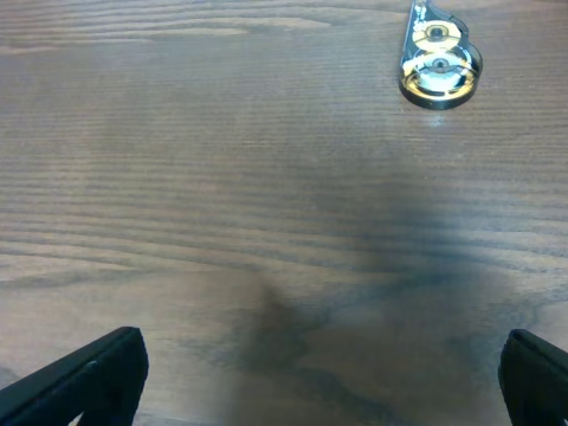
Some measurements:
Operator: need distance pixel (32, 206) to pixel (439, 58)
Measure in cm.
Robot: 25.8
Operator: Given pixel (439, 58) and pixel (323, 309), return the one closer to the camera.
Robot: pixel (323, 309)
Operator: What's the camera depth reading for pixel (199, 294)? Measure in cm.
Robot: 19.4
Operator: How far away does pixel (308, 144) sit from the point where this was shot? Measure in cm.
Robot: 22.2
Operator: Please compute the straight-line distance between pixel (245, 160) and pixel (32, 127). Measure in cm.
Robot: 16.2
